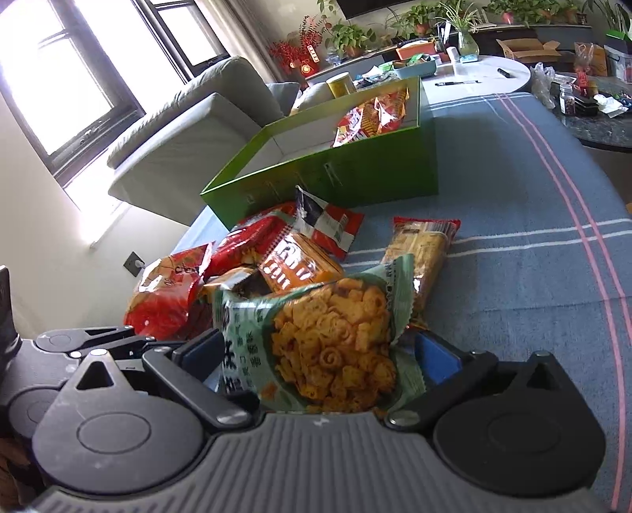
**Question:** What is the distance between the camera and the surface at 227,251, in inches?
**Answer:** Roughly 11.3 in

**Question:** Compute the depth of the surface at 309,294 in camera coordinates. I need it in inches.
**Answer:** Roughly 5.4 in

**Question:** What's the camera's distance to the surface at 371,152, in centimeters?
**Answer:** Roughly 24.1 cm

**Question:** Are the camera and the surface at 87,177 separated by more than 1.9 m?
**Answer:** No

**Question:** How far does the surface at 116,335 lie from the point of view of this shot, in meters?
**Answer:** Roughly 0.171 m

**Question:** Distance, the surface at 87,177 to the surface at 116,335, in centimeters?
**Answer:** Roughly 130.9 cm

